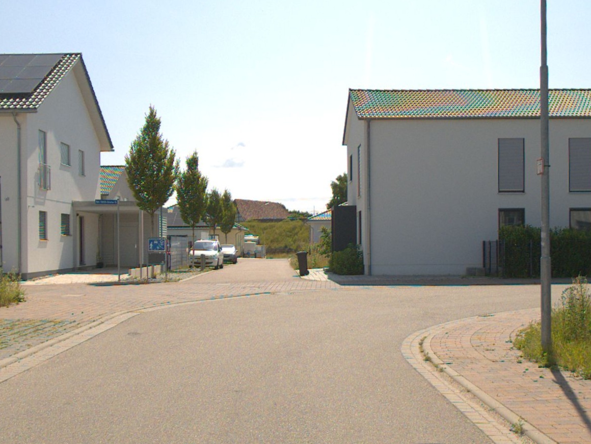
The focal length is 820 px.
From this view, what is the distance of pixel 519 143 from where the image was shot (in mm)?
33156

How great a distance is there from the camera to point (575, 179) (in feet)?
109

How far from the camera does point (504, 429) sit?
7.06 meters

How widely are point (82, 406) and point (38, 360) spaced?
3119mm

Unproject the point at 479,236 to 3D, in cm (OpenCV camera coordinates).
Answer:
(740, 56, 3303)

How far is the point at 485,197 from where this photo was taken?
108 feet

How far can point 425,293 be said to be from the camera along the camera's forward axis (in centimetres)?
2450

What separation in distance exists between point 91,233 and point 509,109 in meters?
20.3

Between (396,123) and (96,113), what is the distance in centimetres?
1535

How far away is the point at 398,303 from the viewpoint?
70.3 feet

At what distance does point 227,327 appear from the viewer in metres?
15.1

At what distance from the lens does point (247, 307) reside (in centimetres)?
1929

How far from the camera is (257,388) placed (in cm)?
887

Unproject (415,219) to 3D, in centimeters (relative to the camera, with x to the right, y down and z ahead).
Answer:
(480, -9, 3298)

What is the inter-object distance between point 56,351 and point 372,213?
22529mm

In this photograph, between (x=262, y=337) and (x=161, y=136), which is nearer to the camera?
(x=262, y=337)

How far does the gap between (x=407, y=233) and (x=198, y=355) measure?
73.7 ft

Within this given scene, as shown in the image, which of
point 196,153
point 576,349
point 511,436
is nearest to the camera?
point 511,436

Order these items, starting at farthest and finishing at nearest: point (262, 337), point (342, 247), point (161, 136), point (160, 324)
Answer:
point (342, 247), point (161, 136), point (160, 324), point (262, 337)

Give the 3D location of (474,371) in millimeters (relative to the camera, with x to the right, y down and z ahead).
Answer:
(2218, 1766, 10141)

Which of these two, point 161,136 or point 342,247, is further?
point 342,247

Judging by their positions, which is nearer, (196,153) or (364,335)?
(364,335)

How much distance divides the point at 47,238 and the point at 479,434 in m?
28.7
